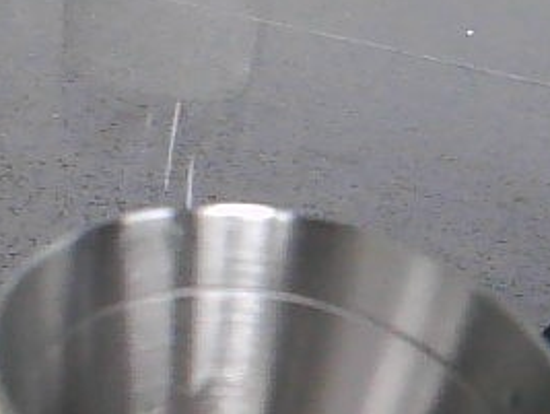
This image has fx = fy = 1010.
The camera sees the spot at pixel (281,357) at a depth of 13.4 cm.
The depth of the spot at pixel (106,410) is 12.7 cm.
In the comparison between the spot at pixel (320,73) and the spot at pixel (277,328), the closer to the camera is the spot at pixel (277,328).
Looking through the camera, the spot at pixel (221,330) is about 13.2 cm away.
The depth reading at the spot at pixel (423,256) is 12.5 cm.
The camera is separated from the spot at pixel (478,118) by 64.7 cm.
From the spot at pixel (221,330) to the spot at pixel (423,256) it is 2.8 cm.
